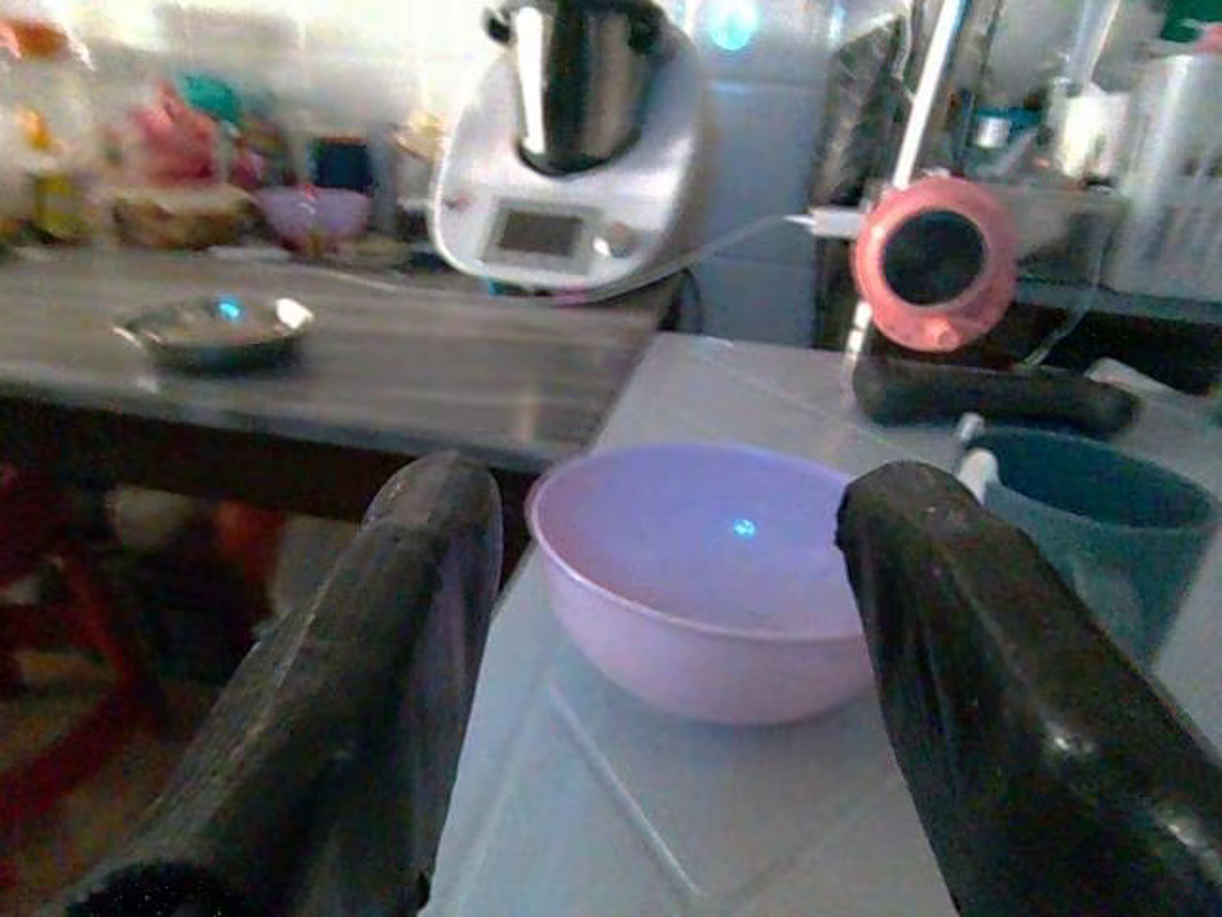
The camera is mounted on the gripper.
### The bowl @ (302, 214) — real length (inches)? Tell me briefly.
From one end to the other, the bowl @ (302, 214) is roughly 5 in.

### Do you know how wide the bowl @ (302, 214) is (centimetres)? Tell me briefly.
The real-world width of the bowl @ (302, 214) is close to 7 cm.

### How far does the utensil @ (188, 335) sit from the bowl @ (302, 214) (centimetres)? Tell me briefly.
The 3D distance between the bowl @ (302, 214) and the utensil @ (188, 335) comes to 39 cm.

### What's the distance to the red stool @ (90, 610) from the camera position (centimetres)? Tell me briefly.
The distance between the lens and the red stool @ (90, 610) is 95 cm.

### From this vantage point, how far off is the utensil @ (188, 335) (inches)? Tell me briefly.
The utensil @ (188, 335) sits 23 in from the camera.

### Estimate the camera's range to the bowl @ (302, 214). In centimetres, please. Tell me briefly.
Along the camera's viewing axis, the bowl @ (302, 214) is 93 cm out.

